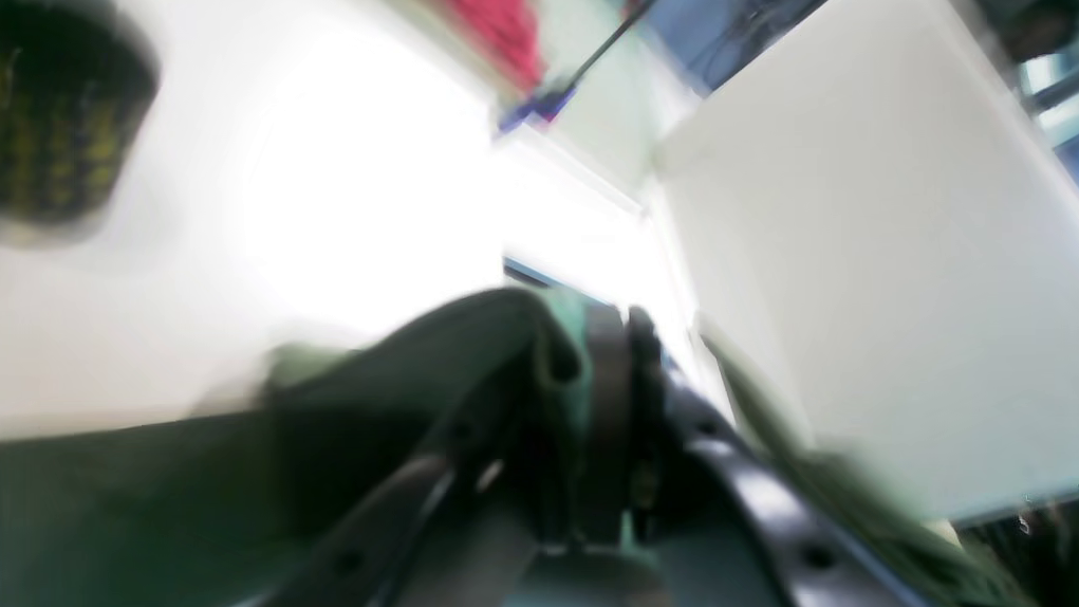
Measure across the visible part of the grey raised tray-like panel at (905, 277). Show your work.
Actual span ≈ 71.6 cm
Edge pixels: (768, 50), (1041, 503)
Span in the image = √((1041 - 768)² + (503 - 50)²) = 529 px
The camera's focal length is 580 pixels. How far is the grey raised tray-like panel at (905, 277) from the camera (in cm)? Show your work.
Depth = focal length · actual span / span in the image = 580 · 71.6 / 529 = 78.5 cm
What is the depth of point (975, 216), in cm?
68.2
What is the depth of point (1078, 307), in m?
0.614
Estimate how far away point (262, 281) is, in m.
0.379
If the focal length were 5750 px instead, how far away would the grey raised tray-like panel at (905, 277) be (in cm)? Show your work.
Depth = focal length · actual span / span in the image = 5750 · 71.6 / 529 = 778.3 cm
